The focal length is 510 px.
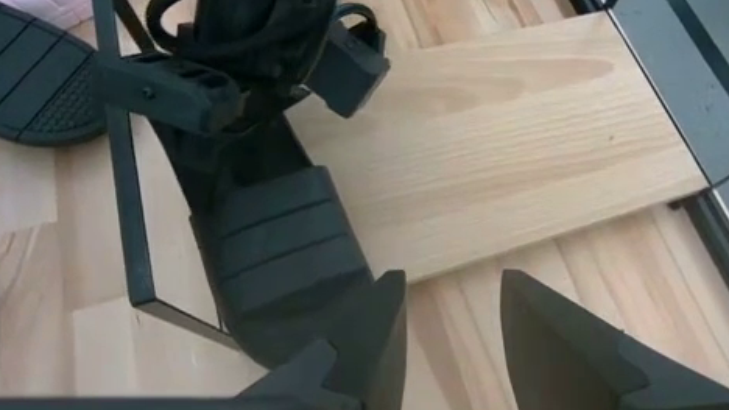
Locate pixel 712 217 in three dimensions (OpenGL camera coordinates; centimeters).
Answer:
(30.6, -1.1, -41.3)

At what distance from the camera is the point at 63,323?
406 millimetres

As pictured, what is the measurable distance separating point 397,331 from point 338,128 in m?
0.35

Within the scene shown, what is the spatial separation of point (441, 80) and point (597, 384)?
401 millimetres

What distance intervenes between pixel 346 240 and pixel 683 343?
0.30 metres

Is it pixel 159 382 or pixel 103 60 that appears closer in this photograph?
pixel 103 60

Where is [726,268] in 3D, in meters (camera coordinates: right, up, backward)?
(0.316, -0.056, -0.409)

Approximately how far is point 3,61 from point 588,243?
505 mm

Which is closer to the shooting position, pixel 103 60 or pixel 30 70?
pixel 103 60

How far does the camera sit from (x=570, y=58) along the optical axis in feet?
1.47

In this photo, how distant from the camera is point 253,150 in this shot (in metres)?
0.37

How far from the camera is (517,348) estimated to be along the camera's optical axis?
0.296 feet

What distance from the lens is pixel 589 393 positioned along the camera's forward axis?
0.06 meters

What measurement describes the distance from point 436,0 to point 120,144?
1.270 ft

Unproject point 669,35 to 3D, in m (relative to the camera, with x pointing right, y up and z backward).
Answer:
(1.010, 0.564, -1.564)

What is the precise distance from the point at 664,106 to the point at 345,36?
1.042 ft

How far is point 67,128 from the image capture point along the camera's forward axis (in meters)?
0.43

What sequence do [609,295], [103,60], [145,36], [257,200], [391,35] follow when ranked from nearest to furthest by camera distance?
[103,60], [257,200], [145,36], [609,295], [391,35]

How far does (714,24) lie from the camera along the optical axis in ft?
5.18

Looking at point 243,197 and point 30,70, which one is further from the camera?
point 30,70

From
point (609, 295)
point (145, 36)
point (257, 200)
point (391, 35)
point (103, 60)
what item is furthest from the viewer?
point (391, 35)

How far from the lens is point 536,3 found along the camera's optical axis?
0.53 metres

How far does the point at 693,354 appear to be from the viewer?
390mm
